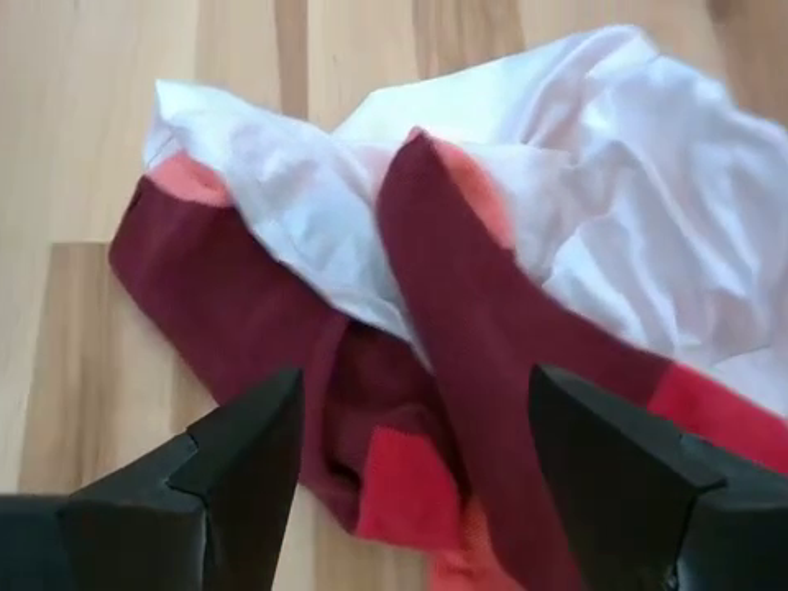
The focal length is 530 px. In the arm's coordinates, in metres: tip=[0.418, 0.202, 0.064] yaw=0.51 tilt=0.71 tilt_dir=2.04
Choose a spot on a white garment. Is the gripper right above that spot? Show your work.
White garment: pixel (691, 240)
Going straight down, the gripper lands at: (396, 417)
Error right in the picture ≈ 0.081 m
Error up in the picture ≈ 0.046 m
Picture right, in the arm's axes = (cos(yaw), sin(yaw)) = (cos(0.51), sin(0.51)) = (0.873, 0.488)
Picture up, in the arm's axes = (-sin(yaw), cos(yaw)) = (-0.488, 0.873)
Move = error right × picture right + error up × picture up = 0.081 × (0.873, 0.488) + 0.046 × (-0.488, 0.873) = (0.048, 0.080) m
Goal = tip + move = (0.418, 0.202) + (0.048, 0.080) = (0.466, 0.282) m
Distance to move = √(0.048² + 0.080²) = 0.093 m
Lined up (within 0.02 m)? 0.093 ≥ 0.02, so no
